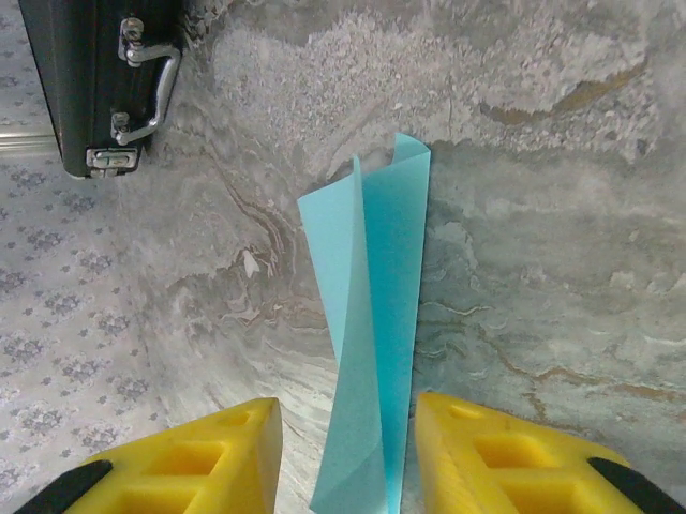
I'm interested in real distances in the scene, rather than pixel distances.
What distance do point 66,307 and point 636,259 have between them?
0.800 meters

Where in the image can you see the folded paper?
(370, 322)

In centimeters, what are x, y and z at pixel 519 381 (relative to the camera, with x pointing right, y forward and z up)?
(5.4, 12.9, -3.8)

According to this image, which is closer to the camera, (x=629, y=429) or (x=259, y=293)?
(x=629, y=429)

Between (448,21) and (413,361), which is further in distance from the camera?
(413,361)

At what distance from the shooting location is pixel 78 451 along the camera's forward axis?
0.641 m

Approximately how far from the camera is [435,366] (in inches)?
6.16

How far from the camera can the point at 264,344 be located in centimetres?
28.3

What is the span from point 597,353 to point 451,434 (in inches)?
2.35

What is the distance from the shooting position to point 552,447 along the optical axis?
67 mm

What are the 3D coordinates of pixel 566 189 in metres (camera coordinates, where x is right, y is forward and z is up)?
(0.056, 0.105, 0.017)

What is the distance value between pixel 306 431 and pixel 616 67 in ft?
0.797

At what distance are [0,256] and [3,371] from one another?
181 mm

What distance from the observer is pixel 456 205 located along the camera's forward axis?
0.133m

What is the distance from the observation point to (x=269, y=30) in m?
0.194

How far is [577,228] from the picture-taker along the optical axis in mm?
105

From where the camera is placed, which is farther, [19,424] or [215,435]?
[19,424]

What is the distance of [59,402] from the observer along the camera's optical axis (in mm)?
648
